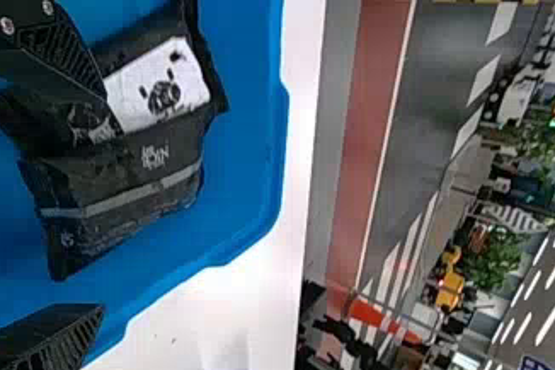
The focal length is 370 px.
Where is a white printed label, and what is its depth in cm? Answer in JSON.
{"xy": [157, 89], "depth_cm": 23.0}
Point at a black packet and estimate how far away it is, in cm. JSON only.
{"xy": [109, 181], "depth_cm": 21.3}
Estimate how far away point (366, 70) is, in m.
2.525
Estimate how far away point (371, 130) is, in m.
2.955
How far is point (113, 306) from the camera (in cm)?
23.0
